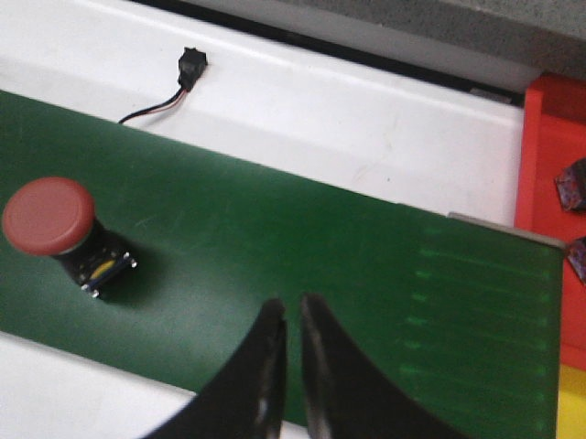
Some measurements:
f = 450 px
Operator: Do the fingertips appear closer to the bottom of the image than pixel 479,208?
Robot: Yes.
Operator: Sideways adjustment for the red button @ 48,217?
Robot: Probably 11.3 cm to the left.
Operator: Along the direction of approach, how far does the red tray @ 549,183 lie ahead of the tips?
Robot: Looks like 26.3 cm.
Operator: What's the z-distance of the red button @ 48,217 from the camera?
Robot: It's 20.7 cm away.
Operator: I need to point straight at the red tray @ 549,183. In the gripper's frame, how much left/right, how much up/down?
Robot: Shift 21.7 cm to the right and 4.2 cm down.
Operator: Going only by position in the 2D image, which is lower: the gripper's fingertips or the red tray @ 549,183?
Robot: The gripper's fingertips are lower in the 2D image.
